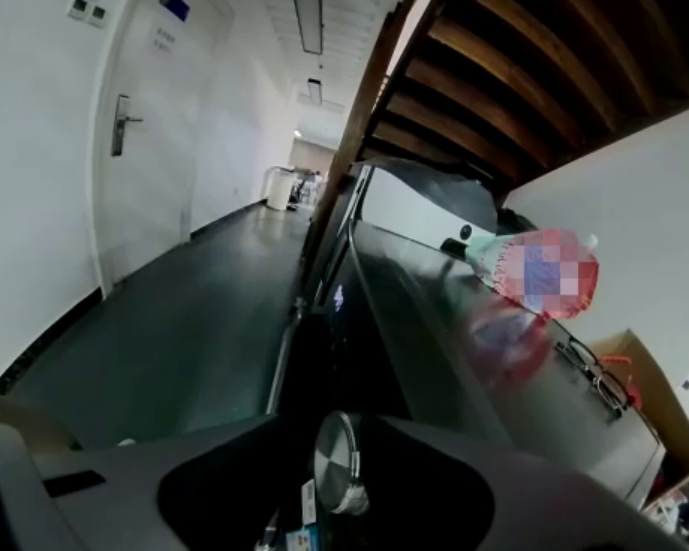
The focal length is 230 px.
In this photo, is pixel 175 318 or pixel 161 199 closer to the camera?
pixel 175 318

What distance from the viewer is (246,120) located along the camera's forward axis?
2.436 metres

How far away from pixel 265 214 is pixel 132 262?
2.733 metres

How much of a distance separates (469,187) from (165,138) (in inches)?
72.24

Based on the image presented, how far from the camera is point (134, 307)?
1006mm

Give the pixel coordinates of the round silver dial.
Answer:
(339, 470)

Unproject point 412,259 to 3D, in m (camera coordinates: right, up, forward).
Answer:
(0.116, 0.028, 0.383)

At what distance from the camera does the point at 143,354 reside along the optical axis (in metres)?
0.796

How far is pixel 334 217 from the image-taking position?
3.797 feet

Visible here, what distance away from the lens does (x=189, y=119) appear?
138.5cm

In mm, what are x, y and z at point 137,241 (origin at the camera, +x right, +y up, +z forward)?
(-1416, 279, 1211)

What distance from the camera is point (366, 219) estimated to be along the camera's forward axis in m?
0.835

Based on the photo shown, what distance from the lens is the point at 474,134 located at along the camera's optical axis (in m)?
1.405

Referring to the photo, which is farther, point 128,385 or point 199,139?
point 199,139

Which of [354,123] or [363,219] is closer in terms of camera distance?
[363,219]

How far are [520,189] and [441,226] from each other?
5.077ft

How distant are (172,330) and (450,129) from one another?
2135mm

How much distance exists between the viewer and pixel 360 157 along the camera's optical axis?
1.826m
